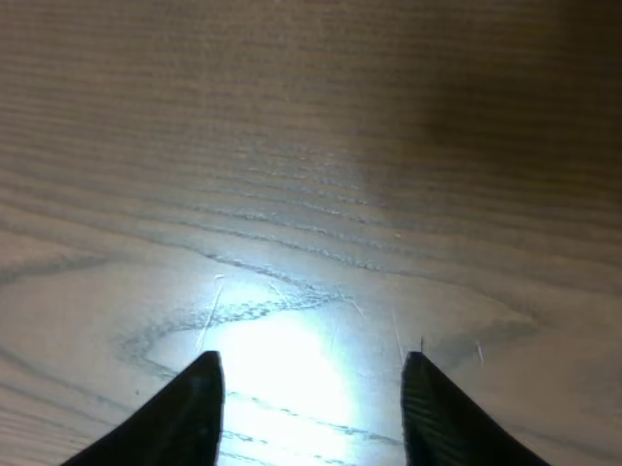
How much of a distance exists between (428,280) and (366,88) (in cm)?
8.5

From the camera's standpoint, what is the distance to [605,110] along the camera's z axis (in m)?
0.16

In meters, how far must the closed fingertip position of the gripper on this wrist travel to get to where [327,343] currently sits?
0.10

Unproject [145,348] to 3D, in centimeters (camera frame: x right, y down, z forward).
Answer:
(-8.1, 5.7, 20.6)

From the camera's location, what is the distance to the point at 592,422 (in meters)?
0.18

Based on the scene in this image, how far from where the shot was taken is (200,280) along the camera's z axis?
0.20 metres

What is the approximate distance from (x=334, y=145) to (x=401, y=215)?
1.61 inches

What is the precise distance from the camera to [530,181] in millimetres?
169

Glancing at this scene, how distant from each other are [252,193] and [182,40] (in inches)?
2.87

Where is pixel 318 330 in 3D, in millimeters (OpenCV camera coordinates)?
(3, 44, 191)

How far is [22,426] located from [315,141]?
21.5 centimetres

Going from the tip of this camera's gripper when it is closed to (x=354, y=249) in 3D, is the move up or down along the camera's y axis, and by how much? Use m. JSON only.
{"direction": "up", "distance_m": 0.027}

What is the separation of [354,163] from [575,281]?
104mm

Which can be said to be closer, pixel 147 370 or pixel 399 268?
pixel 399 268

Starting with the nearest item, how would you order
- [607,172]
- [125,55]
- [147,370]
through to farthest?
1. [607,172]
2. [125,55]
3. [147,370]

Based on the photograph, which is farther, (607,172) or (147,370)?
(147,370)

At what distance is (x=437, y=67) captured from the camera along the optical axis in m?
0.17

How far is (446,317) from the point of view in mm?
182

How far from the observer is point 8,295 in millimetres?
213

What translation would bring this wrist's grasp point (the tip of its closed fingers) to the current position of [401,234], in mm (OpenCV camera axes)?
(38, -34, 85)

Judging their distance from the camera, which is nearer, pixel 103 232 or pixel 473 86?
pixel 473 86

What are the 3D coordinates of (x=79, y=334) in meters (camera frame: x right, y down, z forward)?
(-0.116, 0.051, 0.210)

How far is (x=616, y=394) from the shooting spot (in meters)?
0.17

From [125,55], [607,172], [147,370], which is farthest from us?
[147,370]

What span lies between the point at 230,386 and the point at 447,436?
0.15 meters

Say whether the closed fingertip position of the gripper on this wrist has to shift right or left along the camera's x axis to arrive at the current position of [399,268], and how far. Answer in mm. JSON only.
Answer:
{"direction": "right", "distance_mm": 38}

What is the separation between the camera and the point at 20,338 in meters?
0.22
